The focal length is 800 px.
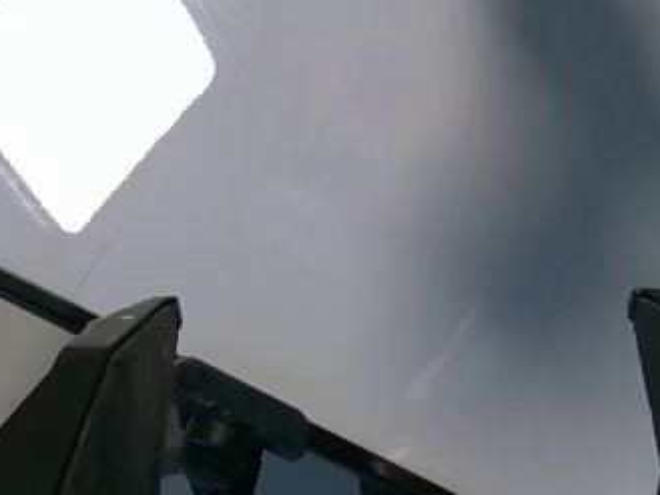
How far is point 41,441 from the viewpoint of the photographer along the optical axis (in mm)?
82

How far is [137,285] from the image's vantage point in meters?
0.168

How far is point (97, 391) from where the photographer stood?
0.292ft

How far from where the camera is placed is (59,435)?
82 mm
